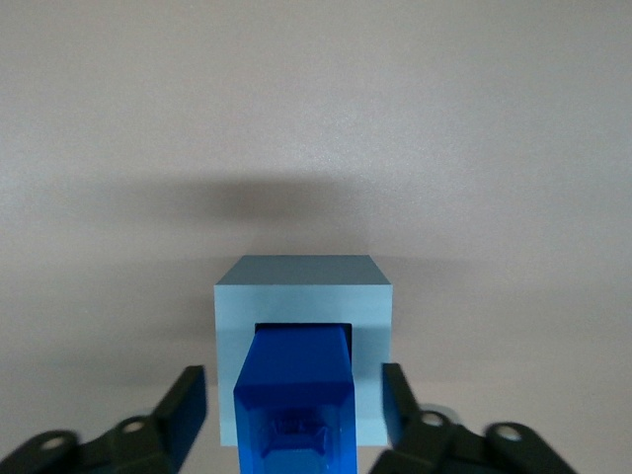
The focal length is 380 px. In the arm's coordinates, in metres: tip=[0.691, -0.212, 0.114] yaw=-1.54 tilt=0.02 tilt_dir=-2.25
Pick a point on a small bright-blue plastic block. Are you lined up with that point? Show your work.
Small bright-blue plastic block: at (295, 395)
Spot straight below the gripper: (296, 368)
Gap right in the picture ≈ 0.000 m
Gap up in the picture ≈ -0.004 m
Picture right, in the arm's axes = (cos(yaw), sin(yaw)) = (cos(-1.54), sin(-1.54)) = (0.031, -1.000)
Picture up, in the arm's axes = (-sin(yaw), cos(yaw)) = (1.000, 0.031)
Move = gap right × picture right + gap up × picture up = 0.000 × (0.031, -1.000) + (-0.004) × (1.000, 0.031) = (-0.004, 0.000) m
Target = tip + move = (0.691, -0.212) + (-0.004, 0.000) = (0.687, -0.212) m
Distance to move = √((-0.004)² + 0.000²) = 0.004 m
Lined up (within 0.02 m)? 0.004 < 0.02, so yes
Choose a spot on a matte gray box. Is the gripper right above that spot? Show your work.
Matte gray box: at (301, 295)
Spot straight below the gripper: (296, 368)
Gap right in the picture ≈ 0.001 m
Gap up in the picture ≈ 0.018 m
Picture right, in the arm's axes = (cos(yaw), sin(yaw)) = (cos(-1.54), sin(-1.54)) = (0.031, -1.000)
Picture up, in the arm's axes = (-sin(yaw), cos(yaw)) = (1.000, 0.031)
Move = gap right × picture right + gap up × picture up = 0.001 × (0.031, -1.000) + 0.018 × (1.000, 0.031) = (0.018, 0.000) m
Target = tip + move = (0.691, -0.212) + (0.018, 0.000) = (0.709, -0.212) m
Distance to move = √(0.018² + 0.000²) = 0.018 m
Lined up (within 0.02 m)? 0.018 < 0.02, so yes
